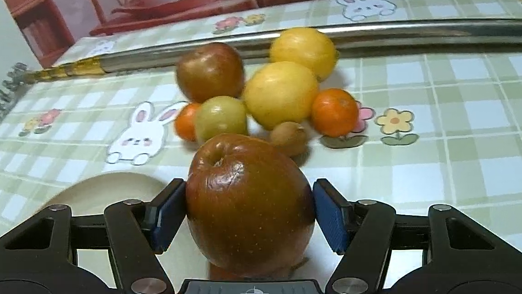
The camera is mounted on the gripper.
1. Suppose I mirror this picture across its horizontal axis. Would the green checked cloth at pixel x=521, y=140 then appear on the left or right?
right
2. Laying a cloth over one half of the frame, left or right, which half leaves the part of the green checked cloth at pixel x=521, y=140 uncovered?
left
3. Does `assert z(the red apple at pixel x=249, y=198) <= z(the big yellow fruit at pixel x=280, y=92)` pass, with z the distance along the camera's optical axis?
yes
